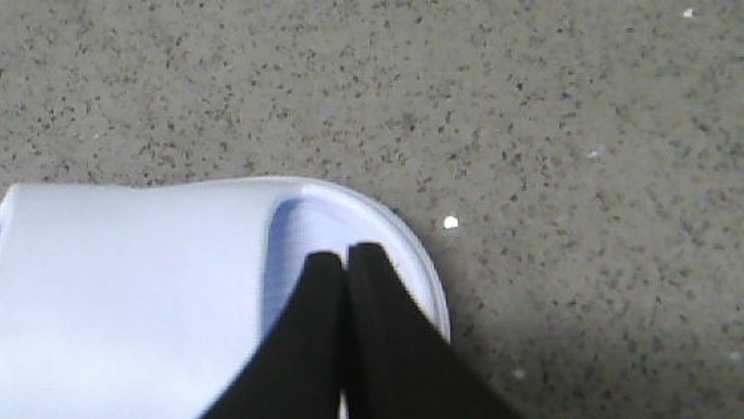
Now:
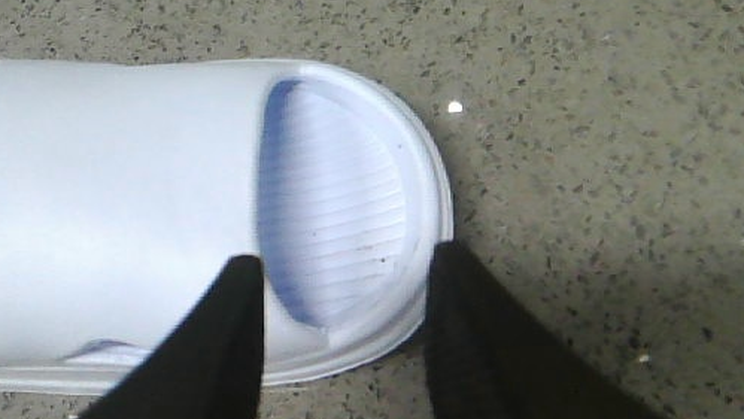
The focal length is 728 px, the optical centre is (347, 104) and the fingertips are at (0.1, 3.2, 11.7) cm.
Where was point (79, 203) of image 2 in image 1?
[91, 325]
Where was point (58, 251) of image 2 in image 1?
[70, 372]
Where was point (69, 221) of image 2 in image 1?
[81, 342]
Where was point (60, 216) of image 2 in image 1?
[73, 338]
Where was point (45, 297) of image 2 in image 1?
[57, 418]
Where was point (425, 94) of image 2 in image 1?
[422, 209]
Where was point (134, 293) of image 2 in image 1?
[142, 414]
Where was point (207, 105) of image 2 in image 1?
[215, 226]
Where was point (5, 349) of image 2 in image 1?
out of view
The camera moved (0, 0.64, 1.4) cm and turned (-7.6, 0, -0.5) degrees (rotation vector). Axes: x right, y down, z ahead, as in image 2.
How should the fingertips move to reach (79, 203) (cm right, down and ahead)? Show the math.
Same point in image 1: (91, 325)
Lens distortion: small
Without the rotation = (91, 325) rotated by (7.6, 0, 0.5) degrees = (97, 221)
Parallax in x = 97 - 79 = 18 px
Pixels from centre = 97 - 347 = -250 px
Depth = (focal length * move right - pixels from centre * move ahead) / parallax = (728 * 0 - (-250) * 1.4) / 18 = (0 - (-350)) / 18 = 350 / 18 = 19.4 cm
Right of the camera = (x - centre x) * depth / focal length = (79 - 347) * 19.4 / 728 = -7.1 cm
Down from the camera = (y - centre y) * depth / focal length = (203 - 104) * 19.4 / 728 = 2.6 cm
From the fingertips = (right, down, depth) - fingertips = (-7.1, 2.6, 19.4) - (0.1, 3.2, 11.7) = (-7.2, -0.6, 7.7) cm
Would the fingertips close on that exact spot? no
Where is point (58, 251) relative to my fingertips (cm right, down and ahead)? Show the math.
Same point in image 1: (70, 372)
Lens distortion: small
Without the rotation = (70, 372) rotated by (7.6, 0, 0.5) degrees = (79, 265)
Parallax in x = 79 - 58 = 21 px
Pixels from centre = 79 - 347 = -268 px
Depth = (focal length * move right - pixels from centre * move ahead) / parallax = (728 * 0 - (-268) * 1.4) / 21 = (0 - (-375.2)) / 21 = 375.2 / 21 = 17.9 cm
Right of the camera = (x - centre x) * depth / focal length = (58 - 347) * 17.9 / 728 = -7.1 cm
Down from the camera = (y - centre y) * depth / focal length = (251 - 104) * 17.9 / 728 = 3.6 cm
From the fingertips = (right, down, depth) - fingertips = (-7.1, 3.6, 17.9) - (0.1, 3.2, 11.7) = (-7.2, 0.4, 6.2) cm
Would the fingertips close on that exact spot? no
